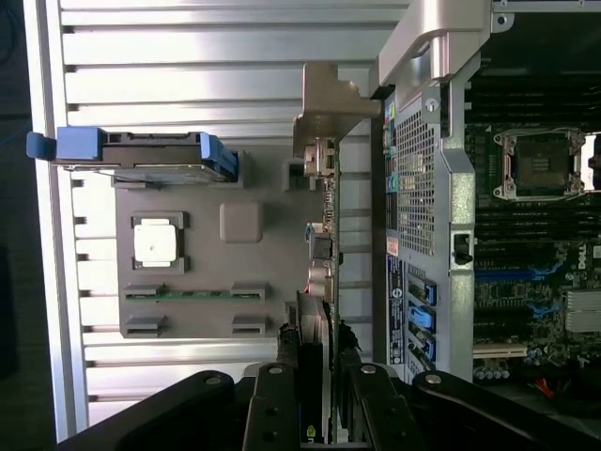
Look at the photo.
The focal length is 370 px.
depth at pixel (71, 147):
23.4cm
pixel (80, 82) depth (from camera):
38.9cm
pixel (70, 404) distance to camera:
41.2cm
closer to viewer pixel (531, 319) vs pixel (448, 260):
pixel (448, 260)
